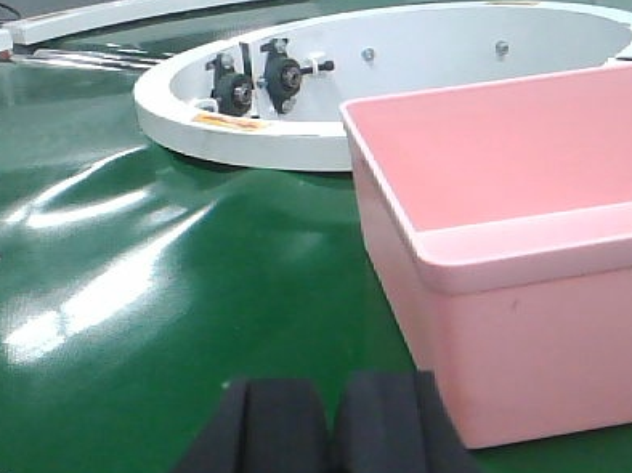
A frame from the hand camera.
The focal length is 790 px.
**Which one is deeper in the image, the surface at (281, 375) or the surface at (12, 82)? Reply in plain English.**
Farther: the surface at (12, 82)

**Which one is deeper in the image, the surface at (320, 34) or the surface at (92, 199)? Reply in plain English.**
Farther: the surface at (320, 34)

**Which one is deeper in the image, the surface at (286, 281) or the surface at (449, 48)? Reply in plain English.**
Farther: the surface at (449, 48)

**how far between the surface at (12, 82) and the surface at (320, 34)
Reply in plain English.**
It comes to 43.3 cm.

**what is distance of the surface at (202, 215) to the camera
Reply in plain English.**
Looks like 60.8 cm.

